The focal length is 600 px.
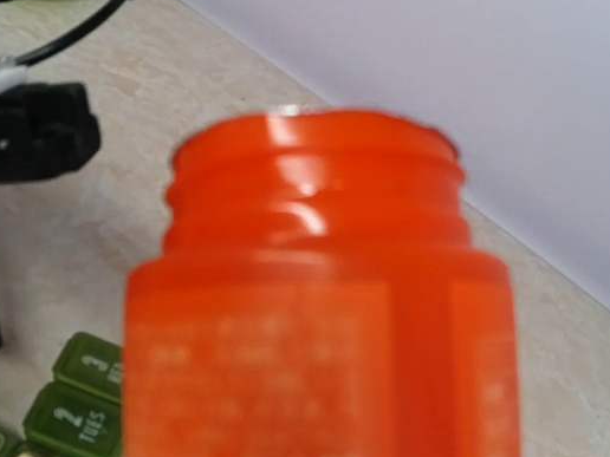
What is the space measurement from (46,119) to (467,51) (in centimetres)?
48.1

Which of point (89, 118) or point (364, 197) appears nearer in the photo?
point (364, 197)

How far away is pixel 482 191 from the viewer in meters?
0.592

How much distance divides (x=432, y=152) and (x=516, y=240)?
51.3cm

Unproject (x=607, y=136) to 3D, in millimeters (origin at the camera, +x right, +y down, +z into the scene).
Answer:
(273, -84, 507)

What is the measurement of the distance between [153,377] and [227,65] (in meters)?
0.567

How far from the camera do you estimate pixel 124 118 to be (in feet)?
1.500

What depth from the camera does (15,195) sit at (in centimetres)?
35.2

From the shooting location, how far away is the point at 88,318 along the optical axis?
306 mm

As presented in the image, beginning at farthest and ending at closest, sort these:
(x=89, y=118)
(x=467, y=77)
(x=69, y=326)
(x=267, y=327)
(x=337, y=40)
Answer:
(x=337, y=40) → (x=467, y=77) → (x=69, y=326) → (x=89, y=118) → (x=267, y=327)

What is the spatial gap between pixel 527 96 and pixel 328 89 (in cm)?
22.0

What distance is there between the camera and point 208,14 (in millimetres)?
714

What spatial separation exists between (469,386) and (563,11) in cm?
52.6

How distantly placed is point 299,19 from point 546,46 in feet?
0.889

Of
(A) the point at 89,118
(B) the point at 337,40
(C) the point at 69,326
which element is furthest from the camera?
(B) the point at 337,40

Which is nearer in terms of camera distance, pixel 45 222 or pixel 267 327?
pixel 267 327

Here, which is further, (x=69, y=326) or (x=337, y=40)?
(x=337, y=40)

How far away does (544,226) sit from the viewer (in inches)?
22.33

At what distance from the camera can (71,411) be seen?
23.7 centimetres

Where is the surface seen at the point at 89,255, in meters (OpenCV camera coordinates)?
(-0.125, 0.016, 0.339)

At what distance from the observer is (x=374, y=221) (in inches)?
2.49

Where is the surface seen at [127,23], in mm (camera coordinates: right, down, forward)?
(-183, -211, 590)

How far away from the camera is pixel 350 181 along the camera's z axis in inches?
2.53
